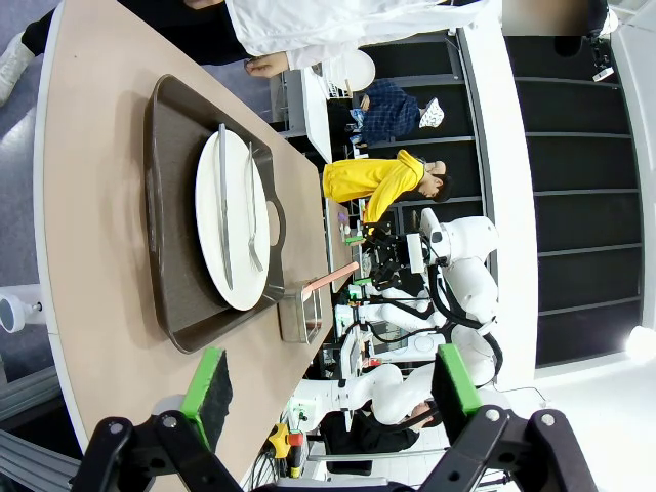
distant one of the plate located at (231, 219), the surface at (558, 265): The surface at (558, 265).
estimated depth of the surface at (584, 192): 3.99 metres.
far object the surface at (519, 394) vs the surface at (262, 397): The surface at (519, 394).
depth at the surface at (529, 216): 4.19 metres.
dist the plate located at (231, 219) to the surface at (262, 397): 0.31 metres.
depth to the surface at (213, 94): 0.50 metres.
depth of the surface at (523, 93): 4.11 metres.
